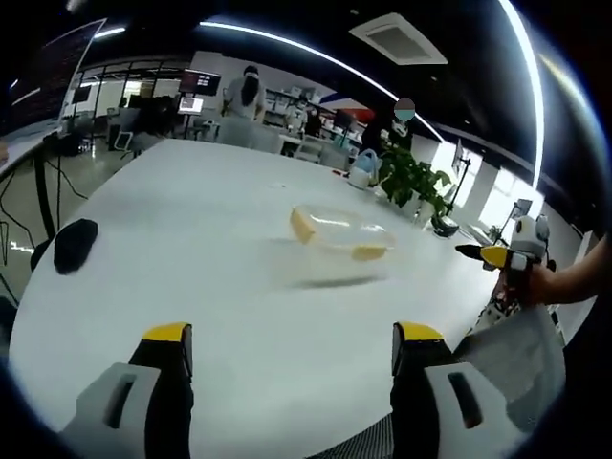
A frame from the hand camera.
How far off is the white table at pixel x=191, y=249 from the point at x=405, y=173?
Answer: About 81.1 centimeters
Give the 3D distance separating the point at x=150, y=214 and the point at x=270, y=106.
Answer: About 498.9 centimeters
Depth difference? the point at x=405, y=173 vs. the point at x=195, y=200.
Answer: About 37.9 centimeters
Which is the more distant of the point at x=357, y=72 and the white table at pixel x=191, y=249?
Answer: The point at x=357, y=72
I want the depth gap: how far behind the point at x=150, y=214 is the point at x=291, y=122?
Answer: About 345.4 centimeters
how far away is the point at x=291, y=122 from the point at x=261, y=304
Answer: About 421.3 centimeters
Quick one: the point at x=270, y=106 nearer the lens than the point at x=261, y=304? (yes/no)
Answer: No
